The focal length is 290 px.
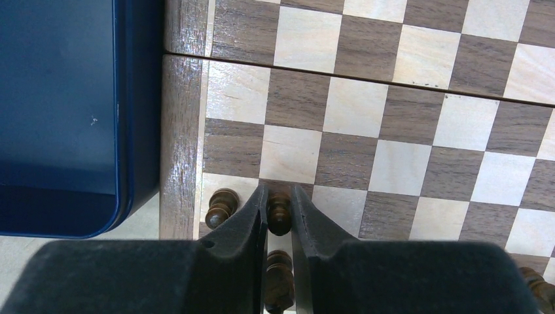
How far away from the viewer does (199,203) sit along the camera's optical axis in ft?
0.518

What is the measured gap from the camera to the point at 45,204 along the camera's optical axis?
0.153 m

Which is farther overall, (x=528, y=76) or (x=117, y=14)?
(x=528, y=76)

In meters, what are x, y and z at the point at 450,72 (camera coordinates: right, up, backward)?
(0.086, 0.046, -0.145)

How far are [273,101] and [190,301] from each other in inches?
4.79

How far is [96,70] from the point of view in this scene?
16.2 cm

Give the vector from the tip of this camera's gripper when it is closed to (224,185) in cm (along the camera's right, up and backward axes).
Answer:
(-3.0, 0.2, -0.6)

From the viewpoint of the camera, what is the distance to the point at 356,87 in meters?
0.146

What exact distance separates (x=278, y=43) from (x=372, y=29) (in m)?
0.047

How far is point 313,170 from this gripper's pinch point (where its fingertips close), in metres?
0.022

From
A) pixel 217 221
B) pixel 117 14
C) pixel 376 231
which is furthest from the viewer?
pixel 376 231

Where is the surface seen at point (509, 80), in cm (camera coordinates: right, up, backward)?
(11.9, 4.2, -14.7)

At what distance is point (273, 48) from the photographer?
0.459 feet

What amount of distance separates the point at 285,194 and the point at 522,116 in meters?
0.135

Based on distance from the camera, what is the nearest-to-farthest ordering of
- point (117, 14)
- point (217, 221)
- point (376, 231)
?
point (117, 14)
point (217, 221)
point (376, 231)

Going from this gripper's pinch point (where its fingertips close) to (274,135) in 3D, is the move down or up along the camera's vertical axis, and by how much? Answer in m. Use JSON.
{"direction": "up", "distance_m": 0.029}

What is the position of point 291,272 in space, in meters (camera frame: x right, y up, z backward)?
(0.005, -0.060, -0.154)

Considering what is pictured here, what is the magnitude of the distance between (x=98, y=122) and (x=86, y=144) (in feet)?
0.052

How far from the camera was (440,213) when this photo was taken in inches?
6.45

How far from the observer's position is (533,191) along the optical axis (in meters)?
0.162

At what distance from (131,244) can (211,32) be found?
0.419ft

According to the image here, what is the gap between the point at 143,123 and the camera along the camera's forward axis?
12.9cm

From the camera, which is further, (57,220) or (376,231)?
(376,231)

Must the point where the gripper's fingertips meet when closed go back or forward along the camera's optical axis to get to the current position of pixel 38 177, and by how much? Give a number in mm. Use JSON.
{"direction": "forward", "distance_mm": 25}

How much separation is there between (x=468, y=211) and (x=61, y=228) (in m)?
0.213

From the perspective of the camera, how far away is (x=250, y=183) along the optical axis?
6.14 inches
